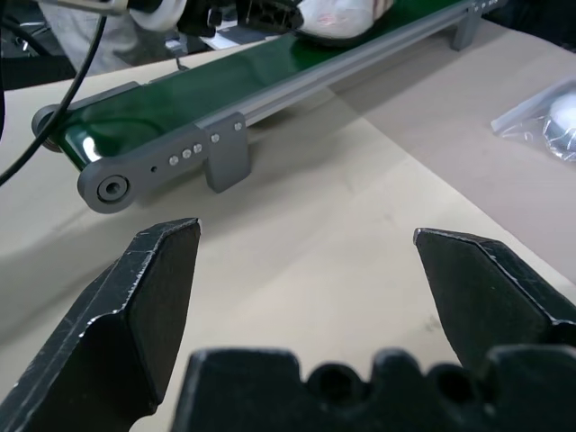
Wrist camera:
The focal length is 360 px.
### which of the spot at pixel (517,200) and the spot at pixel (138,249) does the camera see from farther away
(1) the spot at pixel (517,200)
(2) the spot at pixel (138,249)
(1)

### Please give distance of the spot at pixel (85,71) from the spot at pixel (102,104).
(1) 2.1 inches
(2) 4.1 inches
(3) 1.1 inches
(3)

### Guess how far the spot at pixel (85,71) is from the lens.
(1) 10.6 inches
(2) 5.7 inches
(1)

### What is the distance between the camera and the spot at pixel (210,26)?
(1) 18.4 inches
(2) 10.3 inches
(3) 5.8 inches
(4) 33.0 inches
(2)

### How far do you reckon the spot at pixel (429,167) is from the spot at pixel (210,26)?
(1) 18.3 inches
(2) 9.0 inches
(2)

